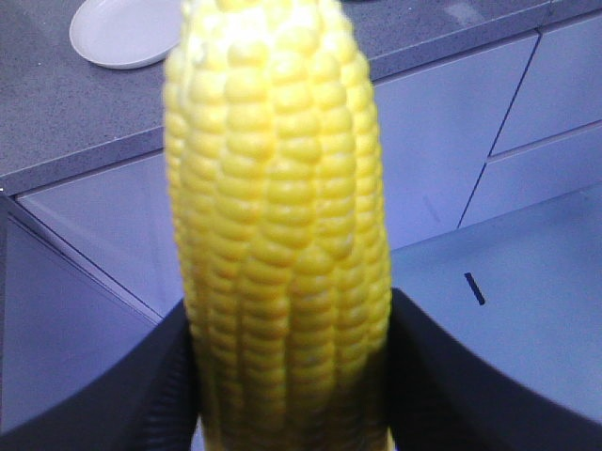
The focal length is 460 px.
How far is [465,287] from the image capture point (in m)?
1.318

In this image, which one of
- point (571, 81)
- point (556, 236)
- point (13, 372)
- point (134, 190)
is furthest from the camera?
point (556, 236)

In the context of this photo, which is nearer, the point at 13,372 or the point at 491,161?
the point at 13,372

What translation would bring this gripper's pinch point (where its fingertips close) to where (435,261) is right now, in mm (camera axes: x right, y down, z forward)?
(422, 118, 1240)

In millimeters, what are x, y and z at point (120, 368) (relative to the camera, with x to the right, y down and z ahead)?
(-30, 27, 81)

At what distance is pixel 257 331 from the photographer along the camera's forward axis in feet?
0.296

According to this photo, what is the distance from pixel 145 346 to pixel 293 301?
29 mm

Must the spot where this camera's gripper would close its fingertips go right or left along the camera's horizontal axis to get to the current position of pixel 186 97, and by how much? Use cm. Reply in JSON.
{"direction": "left", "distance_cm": 1.9}

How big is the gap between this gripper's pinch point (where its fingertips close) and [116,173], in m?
0.591

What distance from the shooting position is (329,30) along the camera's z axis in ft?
0.273

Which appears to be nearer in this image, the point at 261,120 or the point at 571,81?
the point at 261,120

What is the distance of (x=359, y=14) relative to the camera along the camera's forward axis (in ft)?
2.144

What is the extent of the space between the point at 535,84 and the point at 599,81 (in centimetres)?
15.4

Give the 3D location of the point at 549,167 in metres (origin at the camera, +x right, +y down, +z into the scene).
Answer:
(0.605, -0.103, 1.095)

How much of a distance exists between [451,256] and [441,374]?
1.363 metres

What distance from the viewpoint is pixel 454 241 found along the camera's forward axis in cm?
138.2

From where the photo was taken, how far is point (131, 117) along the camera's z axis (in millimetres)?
606

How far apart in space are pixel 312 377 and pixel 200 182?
4.6cm

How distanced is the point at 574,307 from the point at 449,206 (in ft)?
1.644

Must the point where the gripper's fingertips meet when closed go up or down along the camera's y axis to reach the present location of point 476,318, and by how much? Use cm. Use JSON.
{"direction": "down", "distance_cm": 26.3}

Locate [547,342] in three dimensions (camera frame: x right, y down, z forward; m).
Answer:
(0.675, 0.346, 1.236)

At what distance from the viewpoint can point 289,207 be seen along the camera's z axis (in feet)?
0.274

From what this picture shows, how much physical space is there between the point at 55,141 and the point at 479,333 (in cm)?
112.4

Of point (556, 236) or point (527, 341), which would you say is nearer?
point (527, 341)

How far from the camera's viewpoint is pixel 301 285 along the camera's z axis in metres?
0.088

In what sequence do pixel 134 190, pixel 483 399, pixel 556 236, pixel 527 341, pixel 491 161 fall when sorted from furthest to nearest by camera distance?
1. pixel 556 236
2. pixel 527 341
3. pixel 491 161
4. pixel 134 190
5. pixel 483 399

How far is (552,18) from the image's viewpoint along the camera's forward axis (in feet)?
2.171
